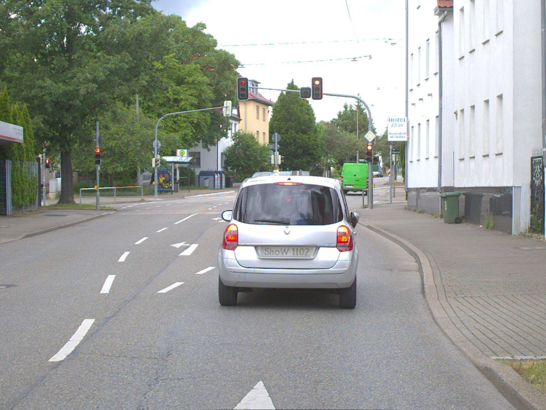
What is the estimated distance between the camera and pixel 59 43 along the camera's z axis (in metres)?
60.2

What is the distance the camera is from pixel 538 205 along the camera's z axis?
1072 inches

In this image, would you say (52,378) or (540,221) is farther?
(540,221)

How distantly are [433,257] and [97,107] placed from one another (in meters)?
37.5

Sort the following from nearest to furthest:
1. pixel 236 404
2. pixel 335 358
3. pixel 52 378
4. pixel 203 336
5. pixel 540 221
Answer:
1. pixel 236 404
2. pixel 52 378
3. pixel 335 358
4. pixel 203 336
5. pixel 540 221

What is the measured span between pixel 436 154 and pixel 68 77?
20.6 m

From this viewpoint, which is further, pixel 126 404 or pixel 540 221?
pixel 540 221

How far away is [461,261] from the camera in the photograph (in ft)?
67.9

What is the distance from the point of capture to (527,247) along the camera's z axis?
23.9 metres

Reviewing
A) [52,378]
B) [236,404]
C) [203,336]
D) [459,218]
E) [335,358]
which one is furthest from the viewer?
[459,218]

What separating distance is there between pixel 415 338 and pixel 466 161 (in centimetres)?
2541

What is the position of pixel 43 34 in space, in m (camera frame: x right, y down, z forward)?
(-10.77, -7.94, 54.97)

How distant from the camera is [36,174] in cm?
4778

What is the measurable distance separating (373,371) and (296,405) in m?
1.71

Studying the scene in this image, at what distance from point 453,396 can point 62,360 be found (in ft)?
11.1

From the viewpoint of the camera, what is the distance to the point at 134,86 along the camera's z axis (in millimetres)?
55419

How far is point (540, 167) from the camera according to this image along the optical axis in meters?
27.9

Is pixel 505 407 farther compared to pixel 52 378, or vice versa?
pixel 52 378

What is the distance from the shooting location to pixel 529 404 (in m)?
7.77

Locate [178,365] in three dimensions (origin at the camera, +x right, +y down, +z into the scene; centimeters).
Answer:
(-79, 133, 981)

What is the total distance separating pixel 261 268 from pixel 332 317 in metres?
1.01

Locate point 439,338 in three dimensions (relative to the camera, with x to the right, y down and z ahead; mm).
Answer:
(1647, 1315, 11554)

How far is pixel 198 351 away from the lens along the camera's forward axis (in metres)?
10.4
